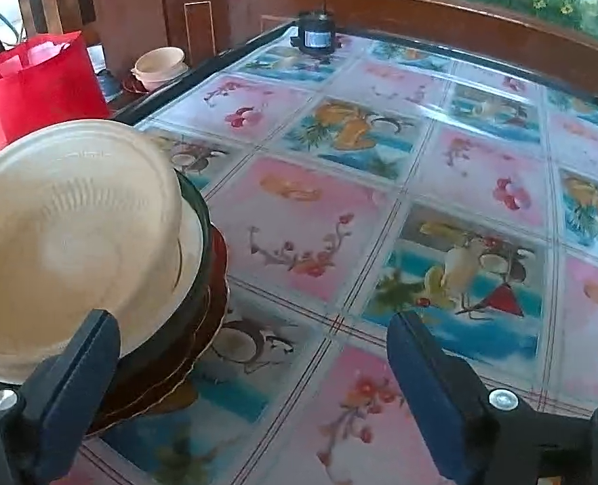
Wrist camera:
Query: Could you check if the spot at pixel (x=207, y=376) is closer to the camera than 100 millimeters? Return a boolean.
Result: false
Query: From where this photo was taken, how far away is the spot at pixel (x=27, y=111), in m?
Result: approximately 0.55 meters
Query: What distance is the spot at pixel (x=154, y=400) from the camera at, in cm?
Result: approximately 16 centimeters
